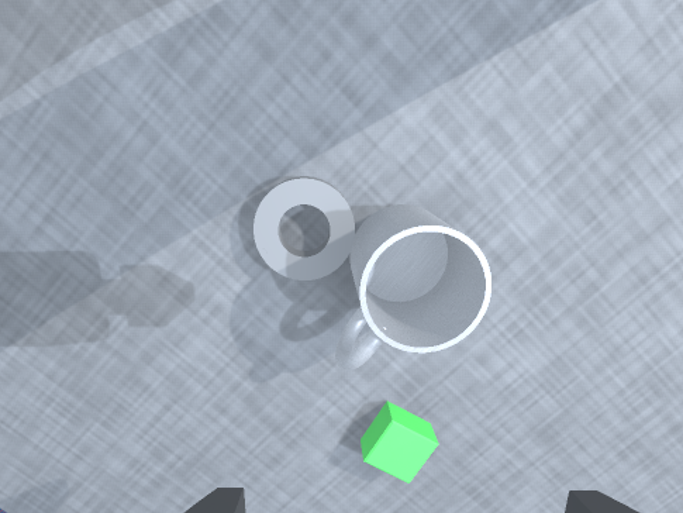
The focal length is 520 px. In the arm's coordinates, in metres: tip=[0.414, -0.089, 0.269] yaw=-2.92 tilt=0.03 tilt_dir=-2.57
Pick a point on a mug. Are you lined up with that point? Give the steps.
Mug: pixel (413, 285)
Where the gripper would land: (350, 275)
Offset right in the image ≈ 0.042 m
Offset up in the image ≈ -0.005 m
Image right, in the arm's axes = (cos(yaw), sin(yaw)) = (cos(-2.92), sin(-2.92)) = (-0.976, -0.220)
Image up, in the arm's axes = (-sin(yaw), cos(yaw)) = (0.220, -0.976)
Move = offset right × image right + offset up × image up = 0.042 × (-0.976, -0.220) + (-0.005) × (0.220, -0.976) = (-0.042, -0.004) m
Target = tip + move = (0.414, -0.089) + (-0.042, -0.004) = (0.372, -0.093) m
Length of the move = √((-0.042)² + (-0.004)²) = 0.042 m
Lined up (within 0.02 m)? 0.042 ≥ 0.02, so no
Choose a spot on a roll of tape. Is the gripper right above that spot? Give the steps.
Roll of tape: pixel (290, 255)
Where the gripper would land: (350, 275)
Offset right in the image ≈ -0.038 m
Offset up in the image ≈ 0.018 m
Image right, in the arm's axes = (cos(yaw), sin(yaw)) = (cos(-2.92), sin(-2.92)) = (-0.976, -0.220)
Image up, in the arm's axes = (-sin(yaw), cos(yaw)) = (0.220, -0.976)
Move = offset right × image right + offset up × image up = -0.038 × (-0.976, -0.220) + 0.018 × (0.220, -0.976) = (0.041, -0.009) m
Target = tip + move = (0.414, -0.089) + (0.041, -0.009) = (0.455, -0.098) m
Length of the move = √(0.041² + (-0.009)²) = 0.042 m
Lined up (within 0.02 m)? 0.042 ≥ 0.02, so no
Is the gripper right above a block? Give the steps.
Block: pixel (397, 443)
Where the gripper would land: (350, 275)
Offset right in the image ≈ 0.033 m
Offset up in the image ≈ -0.110 m
Image right, in the arm's axes = (cos(yaw), sin(yaw)) = (cos(-2.92), sin(-2.92)) = (-0.976, -0.220)
Image up, in the arm's axes = (-sin(yaw), cos(yaw)) = (0.220, -0.976)
Move = offset right × image right + offset up × image up = 0.033 × (-0.976, -0.220) + (-0.110) × (0.220, -0.976) = (-0.056, 0.100) m
Target = tip + move = (0.414, -0.089) + (-0.056, 0.100) = (0.358, 0.011) m
Length of the move = √((-0.056)² + 0.100²) = 0.115 m
Lined up (within 0.02 m)? 0.115 ≥ 0.02, so no
